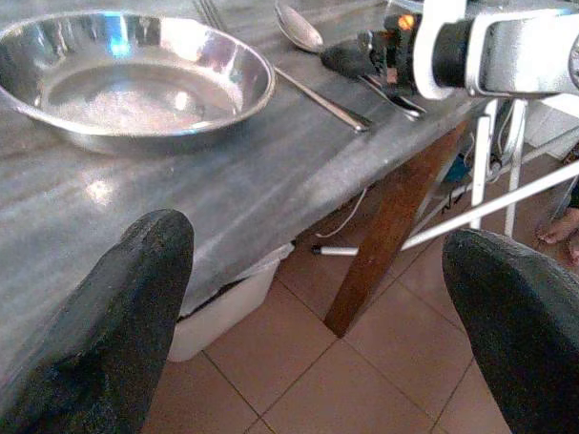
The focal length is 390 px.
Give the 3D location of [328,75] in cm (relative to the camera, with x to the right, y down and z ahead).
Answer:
(3.4, -12.2, 33.0)

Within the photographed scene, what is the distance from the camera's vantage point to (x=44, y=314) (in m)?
0.139

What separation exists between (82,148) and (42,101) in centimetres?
3.8

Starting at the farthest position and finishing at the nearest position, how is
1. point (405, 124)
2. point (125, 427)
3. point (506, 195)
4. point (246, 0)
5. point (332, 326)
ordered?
point (332, 326) → point (506, 195) → point (246, 0) → point (405, 124) → point (125, 427)

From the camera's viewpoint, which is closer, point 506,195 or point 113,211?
point 113,211

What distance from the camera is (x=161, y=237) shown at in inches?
3.29

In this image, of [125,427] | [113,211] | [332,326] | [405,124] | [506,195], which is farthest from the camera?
[332,326]

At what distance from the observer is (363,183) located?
0.242m

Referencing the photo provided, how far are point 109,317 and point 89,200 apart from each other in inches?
5.47

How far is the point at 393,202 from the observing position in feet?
2.136

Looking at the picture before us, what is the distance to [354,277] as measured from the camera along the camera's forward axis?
81.2cm

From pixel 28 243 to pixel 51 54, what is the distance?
13.7 cm

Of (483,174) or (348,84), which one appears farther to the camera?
(483,174)

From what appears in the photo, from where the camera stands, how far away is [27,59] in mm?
216

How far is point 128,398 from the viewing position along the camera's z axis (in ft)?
0.216

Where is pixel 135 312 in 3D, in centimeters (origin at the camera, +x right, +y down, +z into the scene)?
(-2.6, 1.6, 6.6)

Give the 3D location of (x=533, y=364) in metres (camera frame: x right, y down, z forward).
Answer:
(0.042, 0.026, 0.066)

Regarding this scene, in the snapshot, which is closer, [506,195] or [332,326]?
[506,195]

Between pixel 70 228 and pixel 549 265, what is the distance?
6.83 inches

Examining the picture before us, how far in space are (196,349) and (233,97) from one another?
716 millimetres

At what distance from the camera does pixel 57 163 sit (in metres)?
0.193

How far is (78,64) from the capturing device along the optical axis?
0.243 metres

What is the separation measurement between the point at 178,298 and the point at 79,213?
4.30 inches
